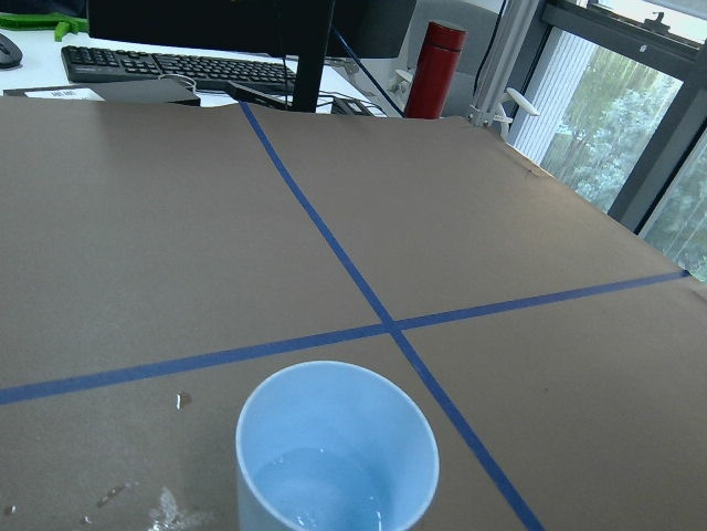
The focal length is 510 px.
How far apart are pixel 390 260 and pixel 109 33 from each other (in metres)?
0.48

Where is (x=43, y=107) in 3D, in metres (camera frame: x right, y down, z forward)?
(-0.321, -0.161, 0.526)

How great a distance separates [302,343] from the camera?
34.4cm

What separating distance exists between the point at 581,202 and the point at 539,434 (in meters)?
0.42

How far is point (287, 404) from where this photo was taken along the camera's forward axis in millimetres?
221

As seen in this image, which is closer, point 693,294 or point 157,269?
point 157,269

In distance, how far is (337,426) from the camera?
0.782ft

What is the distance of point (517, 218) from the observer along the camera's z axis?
1.907ft

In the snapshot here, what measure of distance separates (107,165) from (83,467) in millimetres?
306

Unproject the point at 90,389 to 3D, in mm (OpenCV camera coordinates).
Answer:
(-144, 69, 279)

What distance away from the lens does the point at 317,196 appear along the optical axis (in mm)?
514

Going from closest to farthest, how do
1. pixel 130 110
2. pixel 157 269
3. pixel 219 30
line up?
pixel 157 269 → pixel 130 110 → pixel 219 30

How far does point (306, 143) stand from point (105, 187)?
245 mm

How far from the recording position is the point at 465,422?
0.32 m

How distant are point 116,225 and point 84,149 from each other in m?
0.13

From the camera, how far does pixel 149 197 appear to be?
0.44 meters

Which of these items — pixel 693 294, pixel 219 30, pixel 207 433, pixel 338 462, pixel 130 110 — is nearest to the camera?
pixel 338 462

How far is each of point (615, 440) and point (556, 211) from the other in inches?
13.46

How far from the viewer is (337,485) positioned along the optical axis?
9.71 inches

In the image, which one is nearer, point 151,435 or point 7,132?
point 151,435

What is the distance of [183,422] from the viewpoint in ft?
0.91

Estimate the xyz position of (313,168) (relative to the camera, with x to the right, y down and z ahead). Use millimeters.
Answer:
(-45, -104, 559)

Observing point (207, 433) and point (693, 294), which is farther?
point (693, 294)
